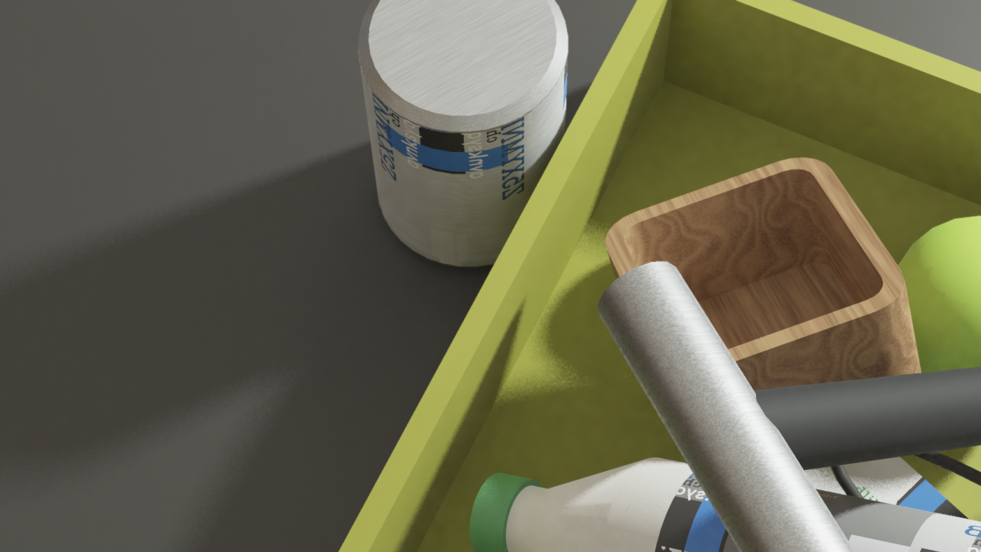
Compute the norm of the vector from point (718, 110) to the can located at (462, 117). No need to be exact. 162 millimeters
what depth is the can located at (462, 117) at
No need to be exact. 668 millimeters
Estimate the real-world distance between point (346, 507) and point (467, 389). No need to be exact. 77 millimeters
